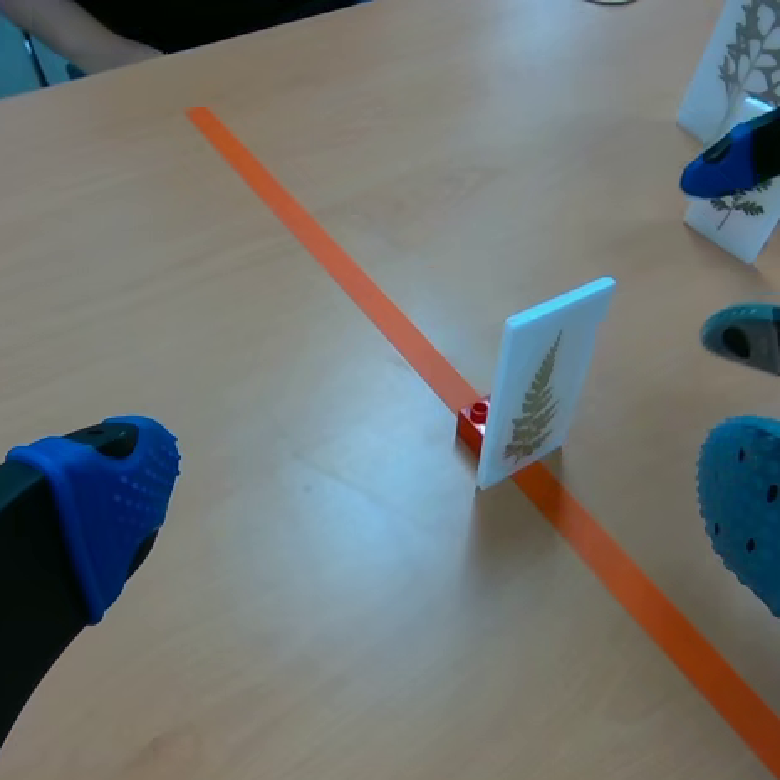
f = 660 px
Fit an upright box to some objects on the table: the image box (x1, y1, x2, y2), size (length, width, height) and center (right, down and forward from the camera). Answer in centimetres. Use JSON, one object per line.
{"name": "white card with leaf", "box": [478, 277, 616, 488], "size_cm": [6.0, 2.2, 10.4], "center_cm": [6.8, 0.4, 30.2]}

